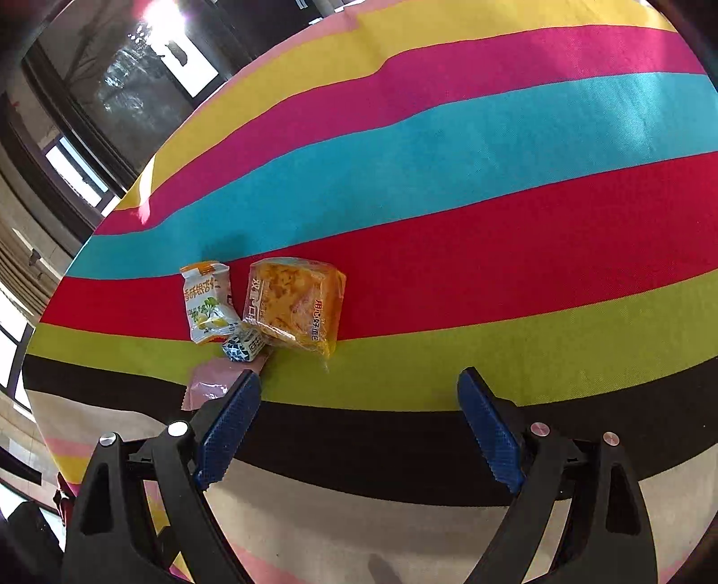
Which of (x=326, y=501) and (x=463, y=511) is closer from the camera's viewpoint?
(x=463, y=511)

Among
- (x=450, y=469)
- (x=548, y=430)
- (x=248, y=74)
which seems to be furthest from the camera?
(x=248, y=74)

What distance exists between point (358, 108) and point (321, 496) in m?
0.219

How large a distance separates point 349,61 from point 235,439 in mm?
212

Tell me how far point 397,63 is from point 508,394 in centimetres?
18.9

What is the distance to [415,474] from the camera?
0.334 ft

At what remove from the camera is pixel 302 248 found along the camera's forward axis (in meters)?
0.182

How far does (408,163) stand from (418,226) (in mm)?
37

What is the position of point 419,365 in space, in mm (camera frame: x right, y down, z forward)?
(30, 33, 132)

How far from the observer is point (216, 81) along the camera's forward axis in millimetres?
1485

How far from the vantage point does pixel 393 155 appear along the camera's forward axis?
0.479ft

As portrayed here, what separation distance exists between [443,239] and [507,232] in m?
0.036

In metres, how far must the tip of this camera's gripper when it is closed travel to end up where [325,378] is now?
0.032

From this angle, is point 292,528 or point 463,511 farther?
point 292,528

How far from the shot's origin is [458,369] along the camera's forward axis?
12.2cm

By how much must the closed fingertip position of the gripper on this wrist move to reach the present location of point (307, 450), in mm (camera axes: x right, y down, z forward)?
(-29, 45, 1)

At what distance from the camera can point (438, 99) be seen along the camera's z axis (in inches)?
4.83

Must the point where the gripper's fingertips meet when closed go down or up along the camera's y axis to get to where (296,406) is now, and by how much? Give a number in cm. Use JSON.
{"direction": "down", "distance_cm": 2.6}

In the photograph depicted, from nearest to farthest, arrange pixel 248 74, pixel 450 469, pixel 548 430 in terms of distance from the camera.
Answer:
pixel 548 430 < pixel 450 469 < pixel 248 74

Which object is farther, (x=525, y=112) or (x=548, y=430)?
(x=525, y=112)

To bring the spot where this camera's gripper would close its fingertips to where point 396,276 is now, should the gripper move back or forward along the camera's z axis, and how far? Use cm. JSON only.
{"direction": "forward", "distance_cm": 2.4}

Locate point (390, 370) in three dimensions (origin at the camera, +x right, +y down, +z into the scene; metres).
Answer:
(0.016, 0.037, 0.137)

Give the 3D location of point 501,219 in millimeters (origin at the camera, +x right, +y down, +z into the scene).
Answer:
(74, -42, 128)

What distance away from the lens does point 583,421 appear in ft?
0.258

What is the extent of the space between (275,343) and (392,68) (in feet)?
0.618

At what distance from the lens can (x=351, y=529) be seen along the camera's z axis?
9.5 cm

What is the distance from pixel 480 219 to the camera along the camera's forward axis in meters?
0.134
